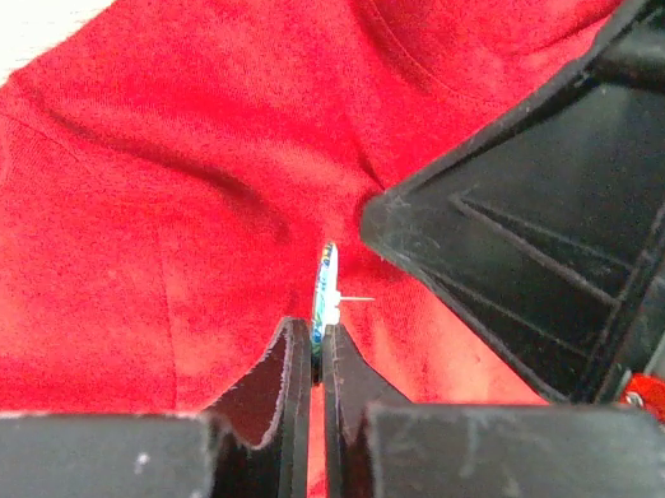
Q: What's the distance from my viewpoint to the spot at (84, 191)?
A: Around 6.4 inches
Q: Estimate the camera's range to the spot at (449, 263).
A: Around 4.9 inches
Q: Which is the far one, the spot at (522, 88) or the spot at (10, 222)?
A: The spot at (522, 88)
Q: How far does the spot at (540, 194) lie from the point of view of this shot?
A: Around 4.0 inches
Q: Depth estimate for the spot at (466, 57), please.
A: Around 7.7 inches
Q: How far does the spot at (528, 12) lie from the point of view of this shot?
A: Around 7.7 inches
